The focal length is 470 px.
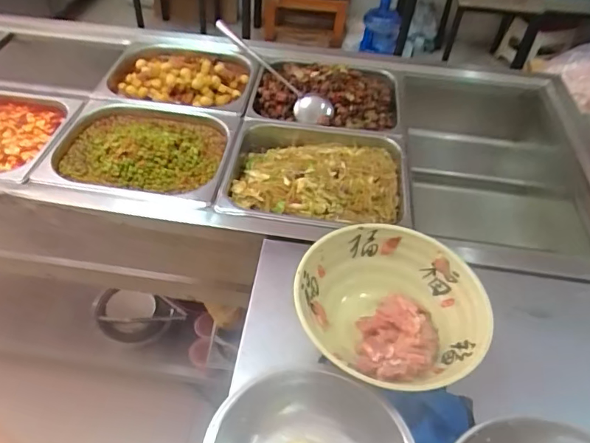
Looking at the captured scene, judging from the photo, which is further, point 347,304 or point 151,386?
point 151,386

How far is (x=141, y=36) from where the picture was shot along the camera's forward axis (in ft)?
3.614

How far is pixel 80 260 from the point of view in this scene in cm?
85.1

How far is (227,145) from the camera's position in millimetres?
922

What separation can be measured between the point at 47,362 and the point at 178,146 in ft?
2.709

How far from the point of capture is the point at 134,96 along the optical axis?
0.989 m

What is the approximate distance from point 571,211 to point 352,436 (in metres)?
0.782

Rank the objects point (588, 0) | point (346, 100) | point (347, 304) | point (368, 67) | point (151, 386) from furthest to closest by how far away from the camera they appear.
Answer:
point (588, 0) → point (151, 386) → point (368, 67) → point (346, 100) → point (347, 304)

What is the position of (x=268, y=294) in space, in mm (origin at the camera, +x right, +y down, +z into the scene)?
(-37, 100, 644)

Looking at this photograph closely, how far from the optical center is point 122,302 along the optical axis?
3.922 ft

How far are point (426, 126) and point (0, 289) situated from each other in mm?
1224

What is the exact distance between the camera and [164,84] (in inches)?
39.44

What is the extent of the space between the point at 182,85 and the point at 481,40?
211.9 cm

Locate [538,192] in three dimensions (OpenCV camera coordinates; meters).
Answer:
(0.537, -0.064, 1.067)

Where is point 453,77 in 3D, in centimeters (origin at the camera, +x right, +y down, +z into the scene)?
(36.2, -32.9, 109.5)

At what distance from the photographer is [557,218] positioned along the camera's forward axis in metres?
1.044

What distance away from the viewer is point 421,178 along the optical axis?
3.560ft

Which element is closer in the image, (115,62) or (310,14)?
(115,62)

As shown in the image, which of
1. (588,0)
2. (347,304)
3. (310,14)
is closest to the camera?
(347,304)

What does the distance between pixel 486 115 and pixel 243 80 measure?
567 millimetres

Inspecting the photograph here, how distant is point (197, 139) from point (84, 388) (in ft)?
2.697

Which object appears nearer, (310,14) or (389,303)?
(389,303)

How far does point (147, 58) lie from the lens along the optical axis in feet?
3.490
